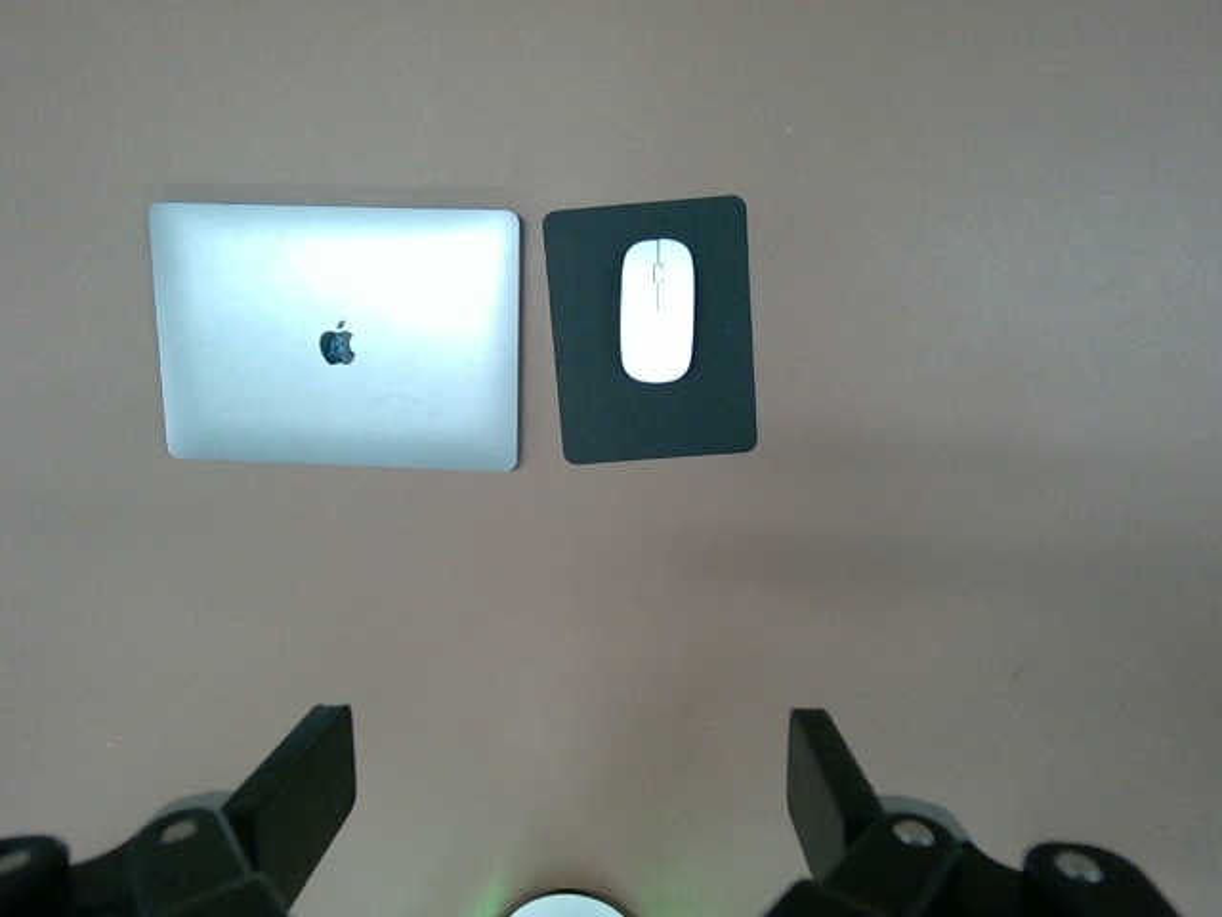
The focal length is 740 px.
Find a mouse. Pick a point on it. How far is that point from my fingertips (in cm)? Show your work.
Where the fingertips would meet: pixel (570, 746), depth ≈ 16.4 cm
Mouse: pixel (659, 272), depth ≈ 58.8 cm
Ahead = object depth − fingertip depth = 58.8 − 16.4 = 42.4 cm
Right of the fingertips ≈ 4.4 cm
Down from the fingertips ≈ -21.7 cm
Distance = √(ahead² + right² + down²) = √(42.4² + 4.4² + (-21.7)²) = 47.8 cm
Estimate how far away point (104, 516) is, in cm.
65.3
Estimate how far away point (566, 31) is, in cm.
57.3
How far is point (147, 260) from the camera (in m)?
0.61
